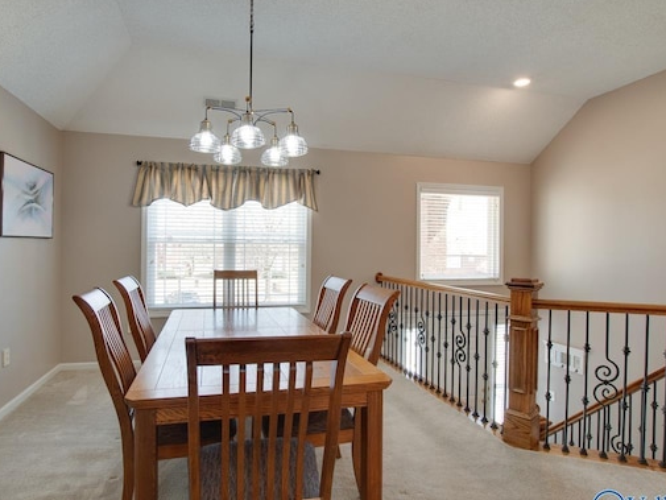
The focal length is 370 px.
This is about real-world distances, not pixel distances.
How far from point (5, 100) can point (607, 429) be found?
5.23m

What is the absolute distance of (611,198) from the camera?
4248 millimetres

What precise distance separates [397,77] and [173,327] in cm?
302

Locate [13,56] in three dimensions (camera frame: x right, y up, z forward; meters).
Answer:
(-2.11, 1.28, 2.29)

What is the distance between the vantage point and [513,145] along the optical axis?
480 centimetres

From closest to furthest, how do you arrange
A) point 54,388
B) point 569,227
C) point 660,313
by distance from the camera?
point 660,313, point 54,388, point 569,227

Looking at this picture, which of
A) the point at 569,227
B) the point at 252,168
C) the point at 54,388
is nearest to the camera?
the point at 54,388

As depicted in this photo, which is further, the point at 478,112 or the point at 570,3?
the point at 478,112

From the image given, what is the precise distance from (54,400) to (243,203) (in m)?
2.38

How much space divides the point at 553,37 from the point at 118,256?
4235mm

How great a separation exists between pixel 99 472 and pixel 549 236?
5.13 m

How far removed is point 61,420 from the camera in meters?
2.47

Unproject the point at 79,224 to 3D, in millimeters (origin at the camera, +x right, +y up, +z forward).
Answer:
(-2490, 247, 3438)

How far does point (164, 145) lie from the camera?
12.1 ft

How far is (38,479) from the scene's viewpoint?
1843mm

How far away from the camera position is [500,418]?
197 inches

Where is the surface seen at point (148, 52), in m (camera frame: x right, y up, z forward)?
(-1.55, 1.66, 3.01)

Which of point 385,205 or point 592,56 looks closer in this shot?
point 592,56

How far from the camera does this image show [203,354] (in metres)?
0.95

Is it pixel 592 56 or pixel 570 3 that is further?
pixel 592 56

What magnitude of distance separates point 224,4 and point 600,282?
4521 millimetres

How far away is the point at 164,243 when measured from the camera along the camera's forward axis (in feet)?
12.1

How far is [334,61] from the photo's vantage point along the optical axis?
3324mm
